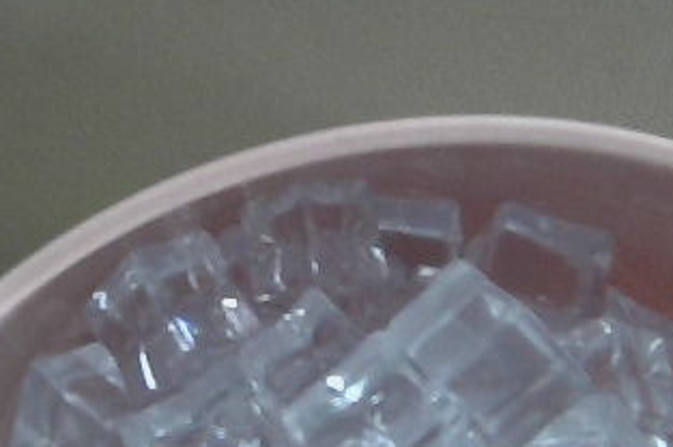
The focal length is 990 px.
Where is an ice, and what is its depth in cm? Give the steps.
Position in the image: (547, 258)
Edge pixels: (472, 242), (605, 284)
Size in pixels = √((605 − 472)² + (284 − 242)²) = 139 px
True size ≈ 2.6 cm
Depth = focal length × true size ÷ size in pixels = 990 × 2.6 ÷ 139 = 18.5 cm
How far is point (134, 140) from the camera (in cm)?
22.7
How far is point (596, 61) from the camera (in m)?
0.226
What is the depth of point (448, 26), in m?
0.225
